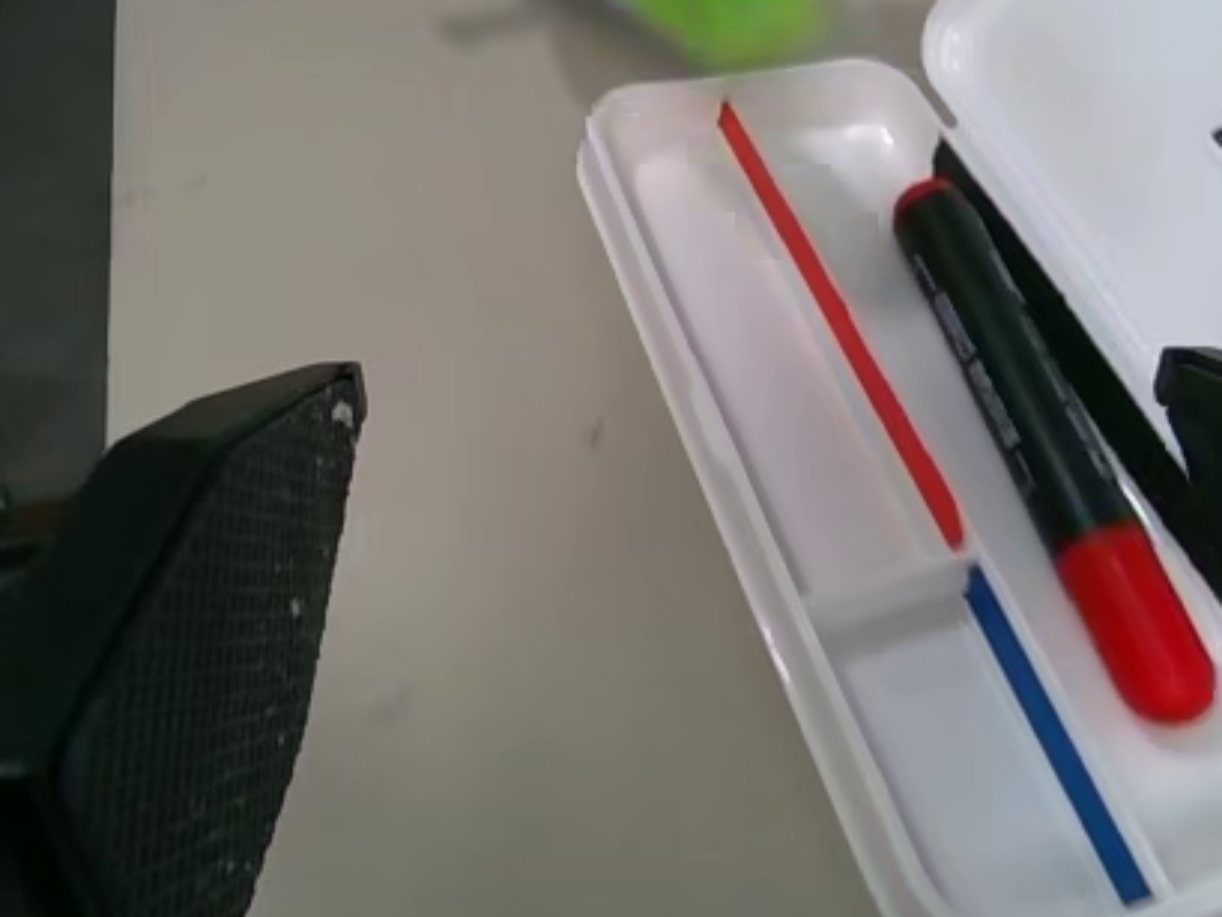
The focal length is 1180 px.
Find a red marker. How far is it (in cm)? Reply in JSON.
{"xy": [1148, 643], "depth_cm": 21.5}
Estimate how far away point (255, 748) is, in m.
0.075
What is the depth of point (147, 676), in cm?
6.1
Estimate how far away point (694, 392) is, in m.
0.249
